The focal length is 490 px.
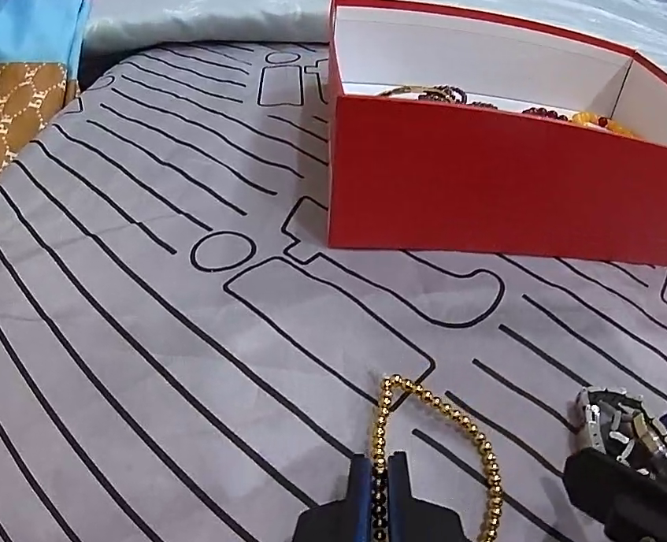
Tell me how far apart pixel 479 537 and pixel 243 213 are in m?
0.16

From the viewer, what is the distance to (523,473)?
129 millimetres

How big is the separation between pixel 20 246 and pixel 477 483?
0.21 metres

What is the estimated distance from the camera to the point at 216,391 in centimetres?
14.5

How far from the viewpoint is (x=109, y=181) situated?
22.4 cm

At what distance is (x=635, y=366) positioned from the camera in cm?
15.8

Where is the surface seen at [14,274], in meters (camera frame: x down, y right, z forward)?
(-0.004, -0.136, 0.174)

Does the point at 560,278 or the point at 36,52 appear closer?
the point at 560,278

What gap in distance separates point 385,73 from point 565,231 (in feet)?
0.61

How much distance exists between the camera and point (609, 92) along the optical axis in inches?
12.47

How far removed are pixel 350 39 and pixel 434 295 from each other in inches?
8.21

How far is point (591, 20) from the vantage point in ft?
1.69

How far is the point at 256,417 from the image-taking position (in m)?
0.14

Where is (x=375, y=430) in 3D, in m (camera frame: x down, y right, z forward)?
(0.046, 0.012, 0.135)

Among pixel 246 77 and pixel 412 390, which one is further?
pixel 246 77

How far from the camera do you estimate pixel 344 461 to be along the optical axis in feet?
0.43
